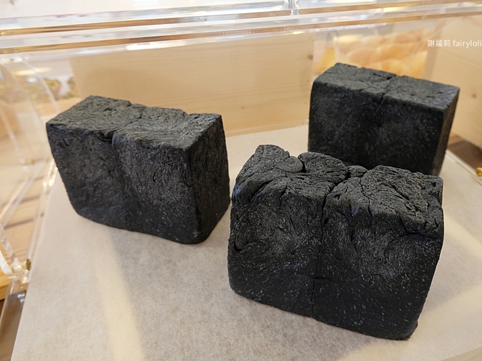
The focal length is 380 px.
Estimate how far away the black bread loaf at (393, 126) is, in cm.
55.4
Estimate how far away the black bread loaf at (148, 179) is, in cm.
47.5
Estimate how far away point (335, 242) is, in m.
0.328
